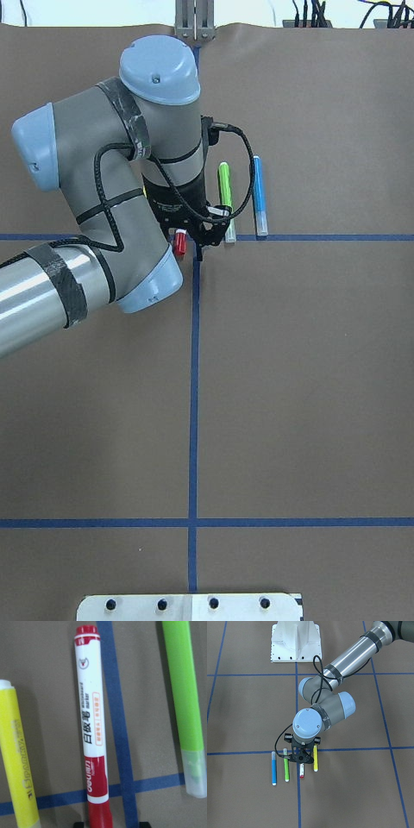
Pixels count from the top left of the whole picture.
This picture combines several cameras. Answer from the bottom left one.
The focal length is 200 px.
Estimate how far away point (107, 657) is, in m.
0.135
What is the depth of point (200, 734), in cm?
13.5
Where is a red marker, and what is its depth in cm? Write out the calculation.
Pixel: (91, 729)
Edge pixels: (81, 727), (104, 726)
Size in pixels = sqrt((104 - 81)**2 + (727 - 726)**2) = 23 px
Real size ~ 1.5 cm
Distance from the camera = focal length * real size / size in pixels = 200 * 1.5 / 23 = 13.0 cm
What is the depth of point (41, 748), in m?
0.143
